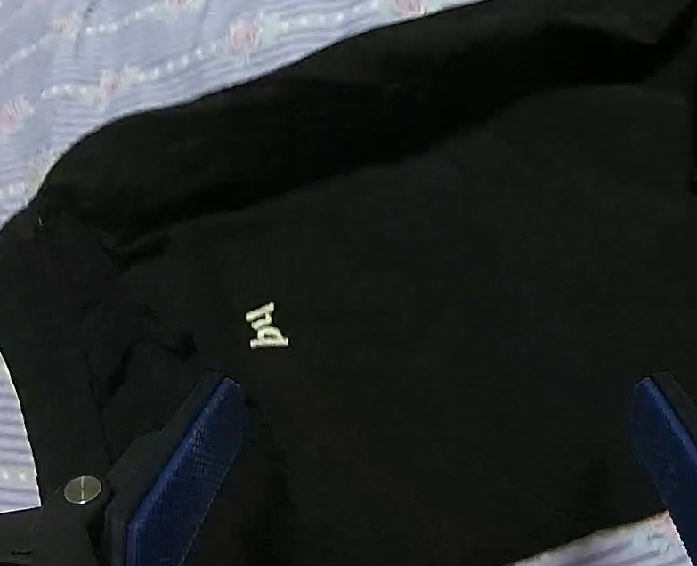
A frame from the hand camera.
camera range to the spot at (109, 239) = 8 inches
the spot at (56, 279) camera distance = 7 inches
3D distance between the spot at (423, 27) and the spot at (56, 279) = 7 inches
